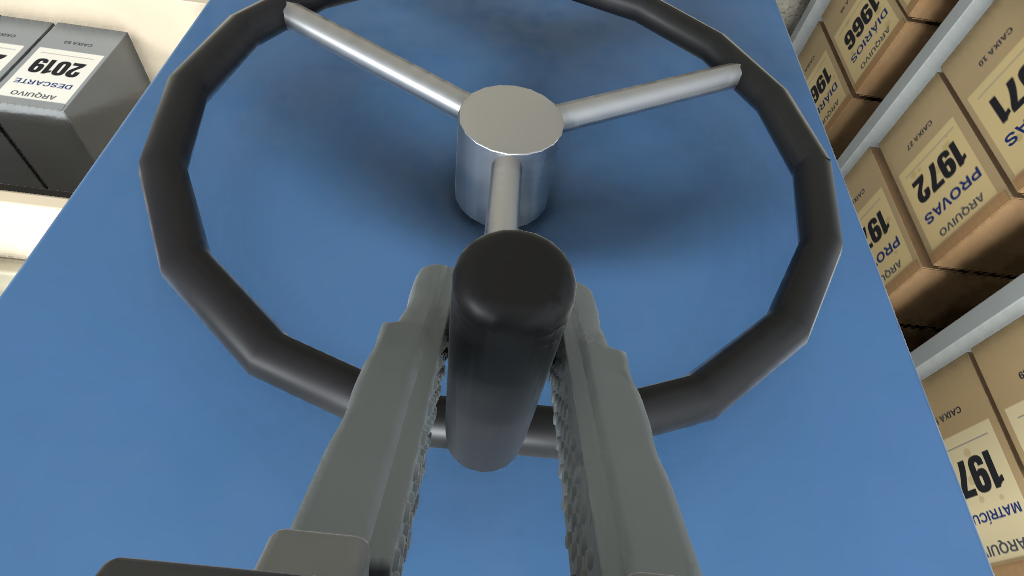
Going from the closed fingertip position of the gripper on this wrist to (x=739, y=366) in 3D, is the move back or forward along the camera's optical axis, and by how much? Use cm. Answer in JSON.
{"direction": "forward", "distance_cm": 3.5}

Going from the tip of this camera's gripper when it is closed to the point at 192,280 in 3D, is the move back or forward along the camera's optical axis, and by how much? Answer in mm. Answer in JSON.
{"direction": "forward", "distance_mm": 32}

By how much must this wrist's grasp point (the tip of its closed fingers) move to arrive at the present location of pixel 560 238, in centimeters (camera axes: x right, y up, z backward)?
(2.8, 2.9, -13.1)

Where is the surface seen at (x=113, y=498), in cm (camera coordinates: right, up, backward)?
(-14.2, -7.5, -20.6)

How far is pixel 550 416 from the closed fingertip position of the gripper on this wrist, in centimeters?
4.4

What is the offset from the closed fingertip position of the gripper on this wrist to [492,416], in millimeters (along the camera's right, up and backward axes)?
(-2, -29, 24)

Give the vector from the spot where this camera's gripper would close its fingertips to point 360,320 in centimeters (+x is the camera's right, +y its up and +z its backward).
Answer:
(-6.5, -1.1, -9.0)

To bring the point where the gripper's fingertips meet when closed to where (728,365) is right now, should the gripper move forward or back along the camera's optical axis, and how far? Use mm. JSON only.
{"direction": "forward", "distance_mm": 35}

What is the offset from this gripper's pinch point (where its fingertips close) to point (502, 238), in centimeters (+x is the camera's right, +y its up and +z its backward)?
(0.1, 1.4, 4.9)

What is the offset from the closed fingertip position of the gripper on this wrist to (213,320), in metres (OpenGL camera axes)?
(-0.098, -0.008, -0.026)

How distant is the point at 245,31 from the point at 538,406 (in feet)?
0.786

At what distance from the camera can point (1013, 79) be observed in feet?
2.289

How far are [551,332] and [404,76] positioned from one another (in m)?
0.211

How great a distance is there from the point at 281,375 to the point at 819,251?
0.215 meters

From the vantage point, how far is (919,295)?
0.845m

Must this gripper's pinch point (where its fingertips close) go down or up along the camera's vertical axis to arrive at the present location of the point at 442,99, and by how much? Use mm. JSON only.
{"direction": "up", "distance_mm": 94}

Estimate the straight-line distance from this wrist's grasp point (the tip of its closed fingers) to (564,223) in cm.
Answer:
14.6

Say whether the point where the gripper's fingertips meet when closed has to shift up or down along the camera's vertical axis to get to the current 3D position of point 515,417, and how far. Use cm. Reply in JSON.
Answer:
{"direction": "down", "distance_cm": 3.0}

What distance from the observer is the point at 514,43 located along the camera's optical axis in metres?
0.396

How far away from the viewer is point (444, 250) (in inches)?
11.27
